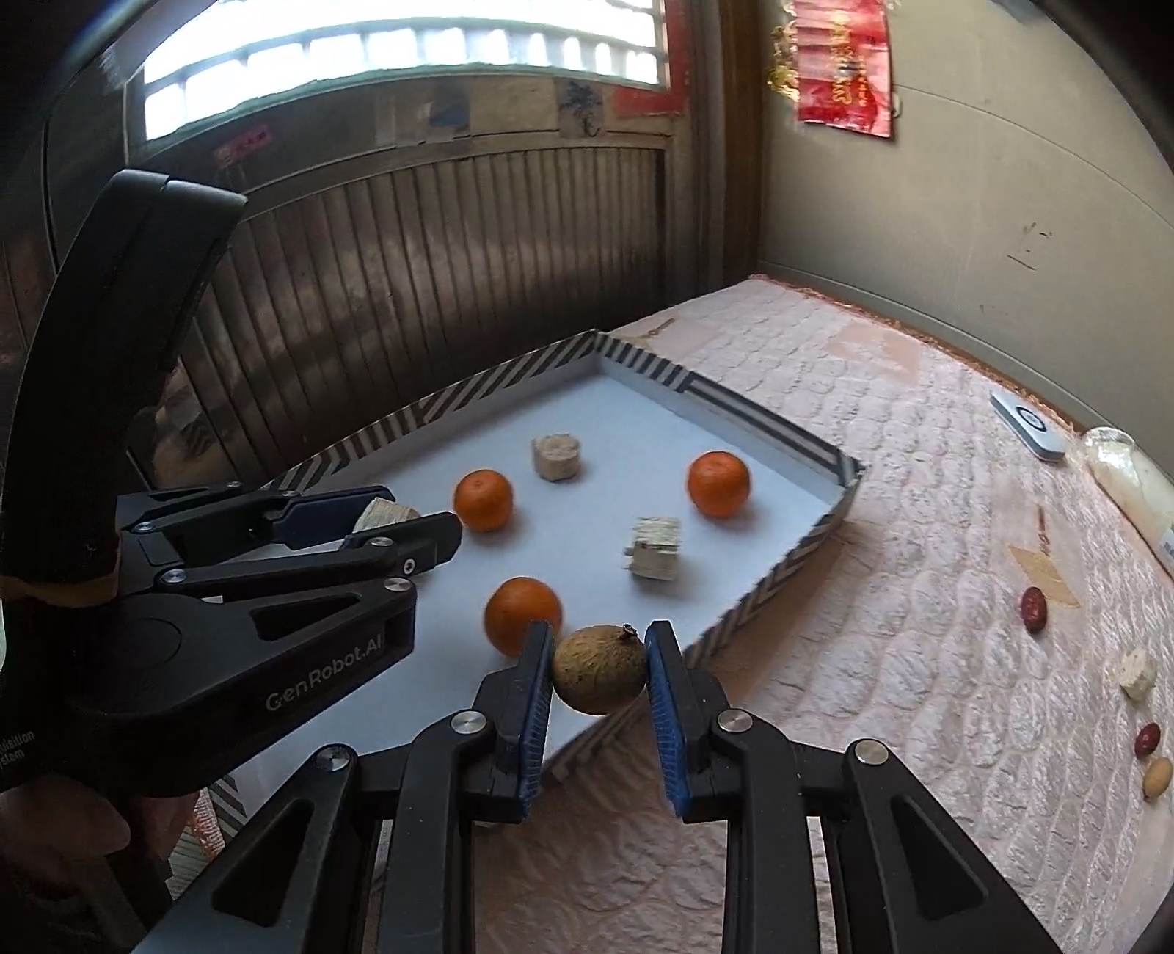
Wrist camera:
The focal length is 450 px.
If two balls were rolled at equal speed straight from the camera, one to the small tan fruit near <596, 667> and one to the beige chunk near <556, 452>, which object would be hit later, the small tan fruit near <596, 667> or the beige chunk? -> The beige chunk.
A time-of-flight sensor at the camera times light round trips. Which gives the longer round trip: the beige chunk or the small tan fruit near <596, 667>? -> The beige chunk.
